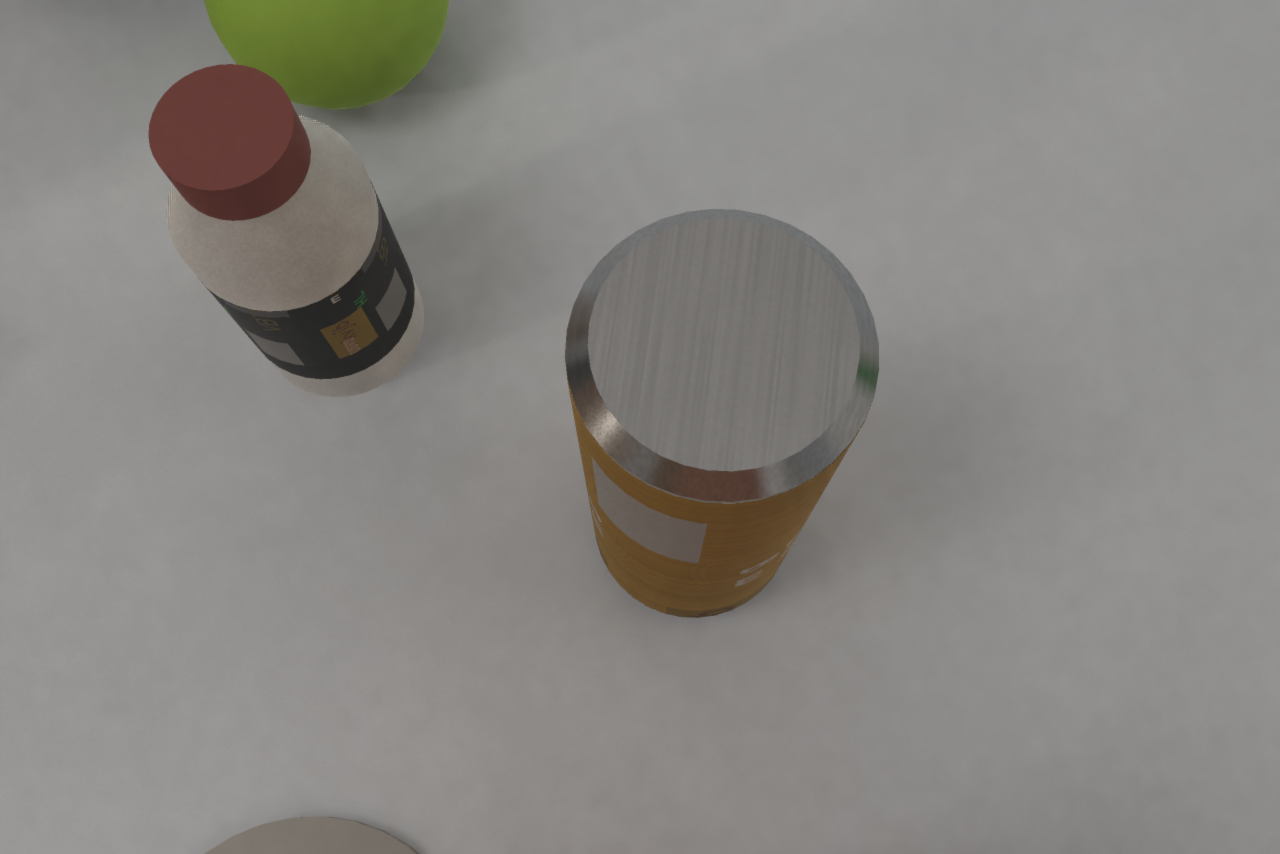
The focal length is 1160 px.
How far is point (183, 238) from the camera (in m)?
0.26
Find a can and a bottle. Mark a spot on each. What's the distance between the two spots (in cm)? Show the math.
Can: at (714, 400), depth: about 18.9 cm
Bottle: at (285, 231), depth: about 25.4 cm
Gap across the image: about 9.8 cm
Depth gap = 25.4 - 18.9 = 6.5 cm
Distance = sqrt(gap across the image^2 + depth gap^2) = sqrt(9.8^2 + 6.5^2) = 11.8 cm
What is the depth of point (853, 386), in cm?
18.9
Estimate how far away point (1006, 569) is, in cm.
31.5
